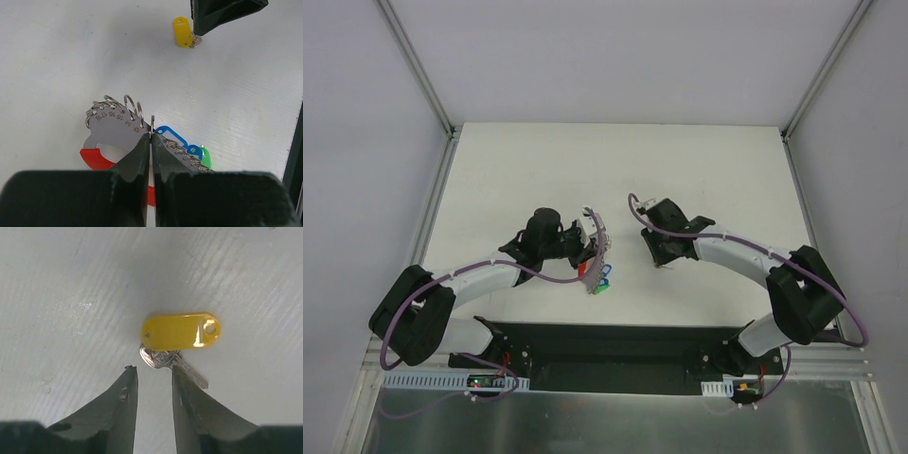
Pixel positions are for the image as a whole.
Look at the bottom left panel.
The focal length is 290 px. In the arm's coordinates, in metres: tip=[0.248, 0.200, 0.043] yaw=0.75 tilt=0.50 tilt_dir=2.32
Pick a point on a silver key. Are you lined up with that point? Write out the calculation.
Silver key: pixel (174, 360)
Where the gripper would land: (154, 350)
Error right in the picture ≈ 0.012 m
Error up in the picture ≈ -0.010 m
Picture right, in the arm's axes = (cos(yaw), sin(yaw)) = (cos(0.75), sin(0.75)) = (0.732, 0.682)
Picture up, in the arm's axes = (-sin(yaw), cos(yaw)) = (-0.682, 0.732)
Move = error right · picture right + error up · picture up = 0.012 · (0.732, 0.682) + (-0.010) · (-0.682, 0.732) = (0.016, 0.001) m
Target = tip + move = (0.248, 0.200) + (0.016, 0.001) = (0.264, 0.201) m
Length of the move = √(0.016² + 0.001²) = 0.016 m
Lined up (within 0.02 m)? 0.016 < 0.02, so yes
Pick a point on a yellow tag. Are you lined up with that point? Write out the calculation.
Yellow tag: pixel (180, 329)
Where the gripper would land: (154, 350)
Error right in the picture ≈ 0.015 m
Error up in the picture ≈ 0.013 m
Picture right, in the arm's axes = (cos(yaw), sin(yaw)) = (cos(0.75), sin(0.75)) = (0.732, 0.682)
Picture up, in the arm's axes = (-sin(yaw), cos(yaw)) = (-0.682, 0.732)
Move = error right · picture right + error up · picture up = 0.015 · (0.732, 0.682) + 0.013 · (-0.682, 0.732) = (0.002, 0.020) m
Target = tip + move = (0.248, 0.200) + (0.002, 0.020) = (0.250, 0.220) m
Length of the move = √(0.002² + 0.020²) = 0.02010 m
Lined up (within 0.02 m)? 0.02010 ≥ 0.02, so no
